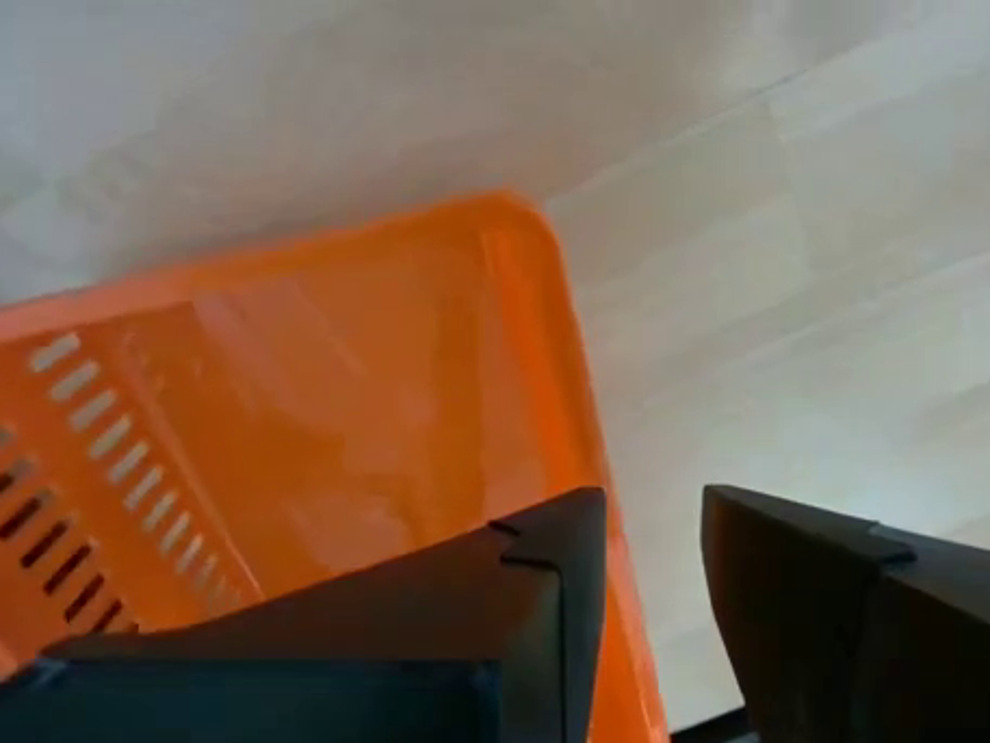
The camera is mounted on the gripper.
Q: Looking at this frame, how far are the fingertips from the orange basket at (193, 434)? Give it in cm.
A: 12.1 centimeters
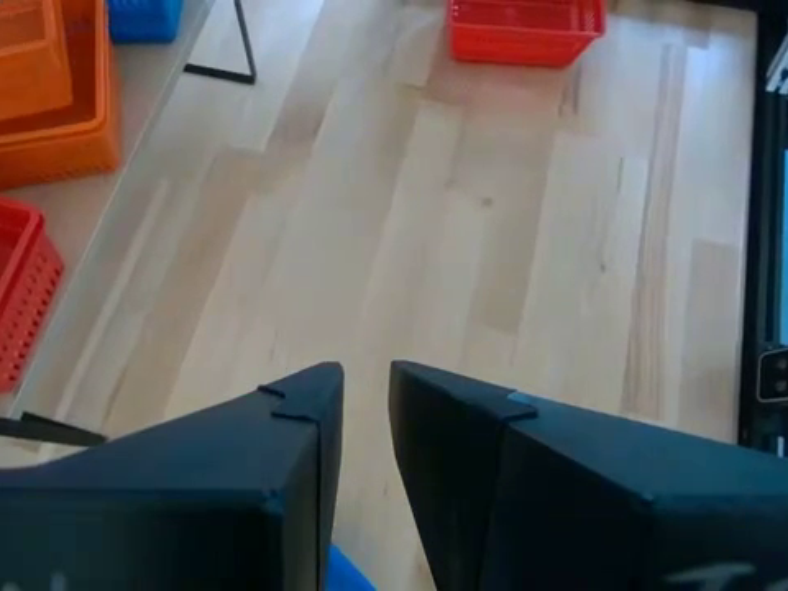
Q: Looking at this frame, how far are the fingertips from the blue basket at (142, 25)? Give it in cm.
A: 38.8 centimeters
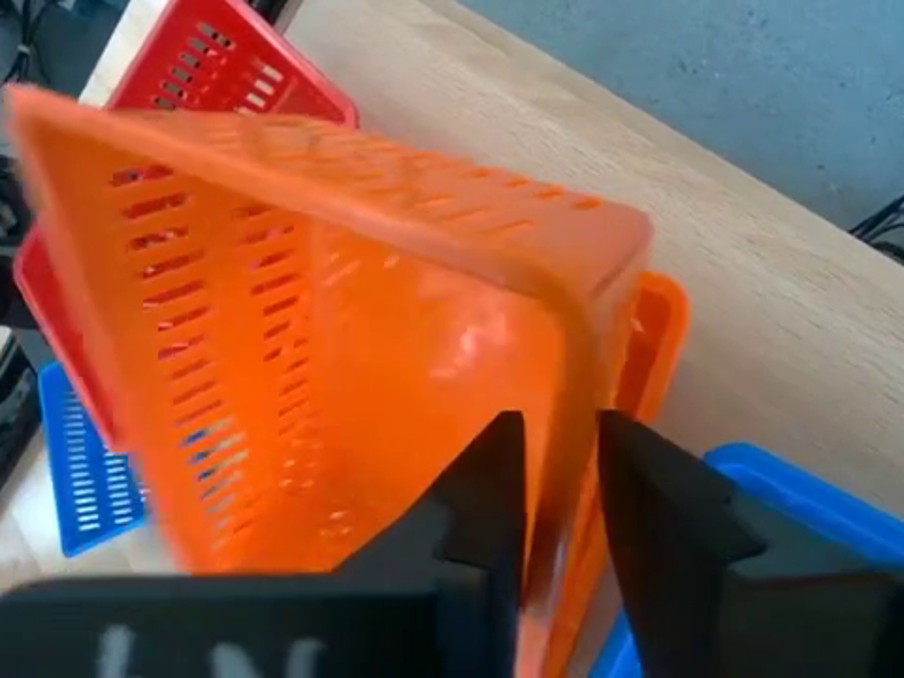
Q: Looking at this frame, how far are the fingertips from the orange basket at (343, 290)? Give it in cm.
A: 10.8 centimeters
